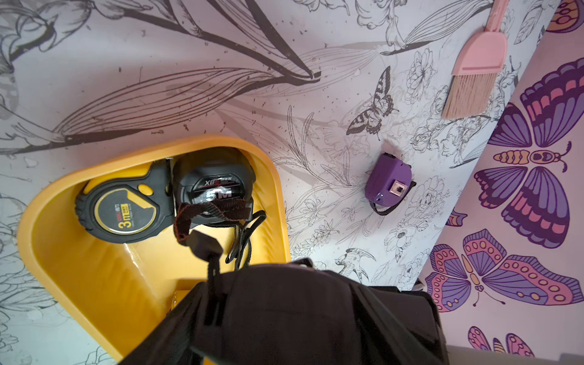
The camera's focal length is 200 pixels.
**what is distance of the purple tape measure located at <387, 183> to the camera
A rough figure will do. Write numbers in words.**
twenty-nine centimetres

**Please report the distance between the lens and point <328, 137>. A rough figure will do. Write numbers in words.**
twenty-five centimetres

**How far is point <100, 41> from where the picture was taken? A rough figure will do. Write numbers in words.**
fourteen centimetres

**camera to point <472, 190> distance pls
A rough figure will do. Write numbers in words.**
fifty centimetres

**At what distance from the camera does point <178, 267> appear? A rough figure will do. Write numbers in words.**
twenty-three centimetres

